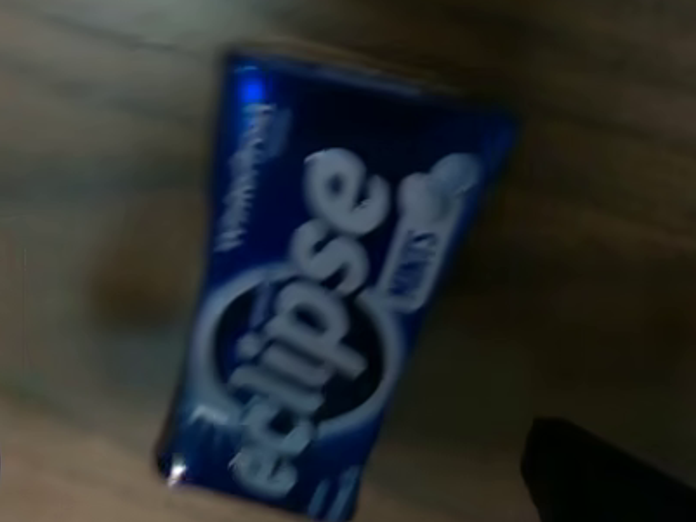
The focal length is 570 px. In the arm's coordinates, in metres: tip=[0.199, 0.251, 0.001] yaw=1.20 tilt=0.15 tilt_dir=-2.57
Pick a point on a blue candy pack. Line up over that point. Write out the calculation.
Blue candy pack: pixel (360, 156)
Where the gripper would land: (267, 417)
Offset right in the image ≈ 0.012 m
Offset up in the image ≈ 0.047 m
Image right, in the arm's axes = (cos(yaw), sin(yaw)) = (cos(1.20), sin(1.20)) = (0.362, 0.932)
Image up, in the arm's axes = (-sin(yaw), cos(yaw)) = (-0.932, 0.362)
Move = offset right × image right + offset up × image up = 0.012 × (0.362, 0.932) + 0.047 × (-0.932, 0.362) = (-0.039, 0.028) m
Goal = tip + move = (0.199, 0.251) + (-0.039, 0.028) = (0.160, 0.279) m
Length of the move = √((-0.039)² + 0.028²) = 0.048 m
Lined up to begin with (within 0.02 m)? 0.048 ≥ 0.02, so no
